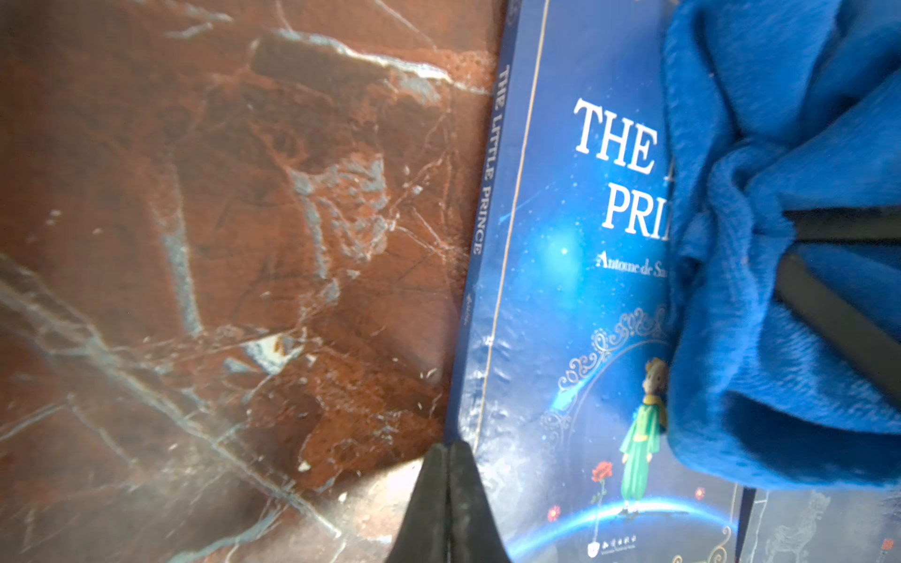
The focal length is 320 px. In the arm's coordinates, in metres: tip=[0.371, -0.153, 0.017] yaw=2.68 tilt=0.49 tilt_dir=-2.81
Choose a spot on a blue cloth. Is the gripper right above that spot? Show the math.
Blue cloth: pixel (783, 75)
Going straight down, the gripper lands at: (440, 441)
Error right in the image ~ 0.101 m
Error up in the image ~ 0.107 m
Image right, in the arm's axes = (cos(yaw), sin(yaw)) = (cos(2.68), sin(2.68)) = (-0.895, 0.445)
Image up, in the arm's axes = (-sin(yaw), cos(yaw)) = (-0.445, -0.895)
Move = error right * image right + error up * image up = 0.101 * (-0.895, 0.445) + 0.107 * (-0.445, -0.895) = (-0.138, -0.051) m
Target = tip + move = (0.371, -0.153) + (-0.138, -0.051) = (0.233, -0.204) m
Distance to move = sqrt((-0.138)**2 + (-0.051)**2) = 0.147 m
Lined up (within 0.02 m)? 0.147 >= 0.02, so no
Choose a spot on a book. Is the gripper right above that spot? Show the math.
Book: pixel (561, 370)
Going straight down, the gripper lands at: (440, 441)
Error right in the image ~ 0.043 m
Error up in the image ~ 0.018 m
Image right, in the arm's axes = (cos(yaw), sin(yaw)) = (cos(2.68), sin(2.68)) = (-0.895, 0.445)
Image up, in the arm's axes = (-sin(yaw), cos(yaw)) = (-0.445, -0.895)
Move = error right * image right + error up * image up = 0.043 * (-0.895, 0.445) + 0.018 * (-0.445, -0.895) = (-0.046, 0.003) m
Target = tip + move = (0.371, -0.153) + (-0.046, 0.003) = (0.325, -0.150) m
Distance to move = sqrt((-0.046)**2 + 0.003**2) = 0.046 m
Lined up (within 0.02 m)? 0.046 >= 0.02, so no
